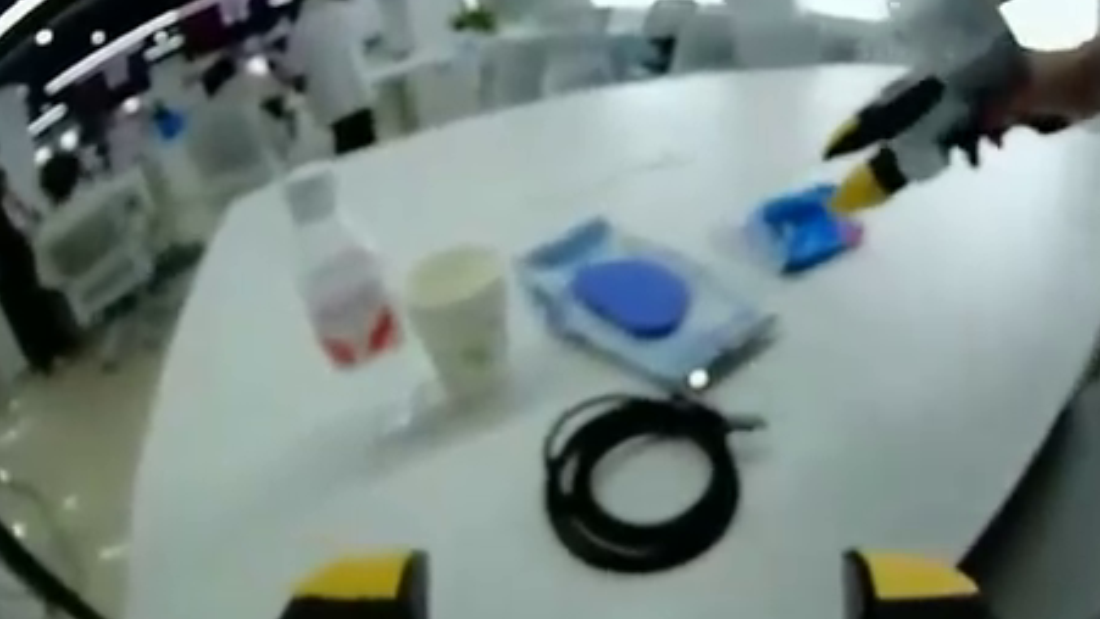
- true length of the paper cup near (457,286): 10.1 centimetres
